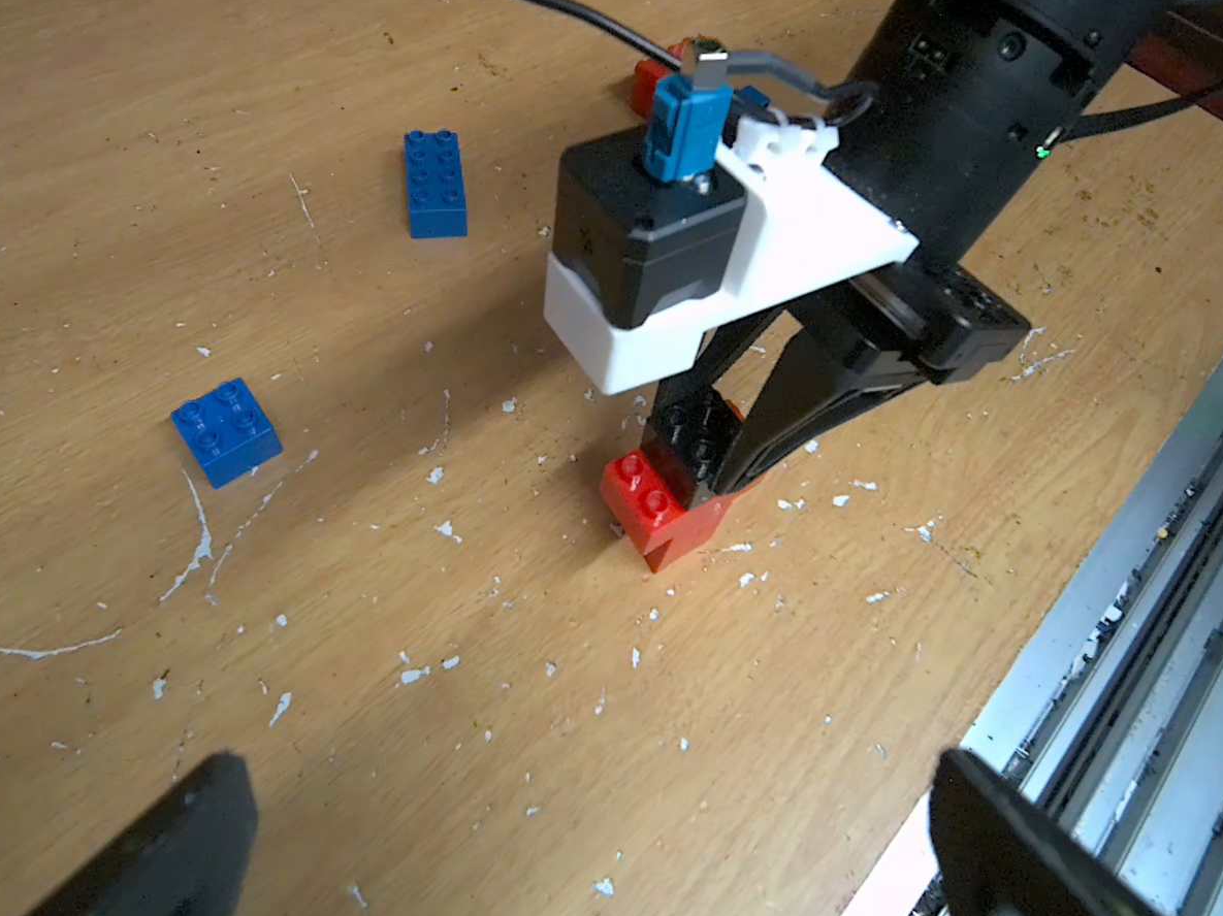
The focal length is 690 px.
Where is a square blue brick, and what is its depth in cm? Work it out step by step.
Location: (224, 427)
Endpoints: (205, 396), (249, 469)
Apparent span = √((249 − 205)² + (469 − 396)²) = 85 px
True span ≈ 3.6 cm
Depth = focal length × true span ÷ apparent span = 690 × 3.6 ÷ 85 = 29.2 cm
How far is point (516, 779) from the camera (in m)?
0.258
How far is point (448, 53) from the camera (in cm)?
49.0
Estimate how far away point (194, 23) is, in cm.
47.0
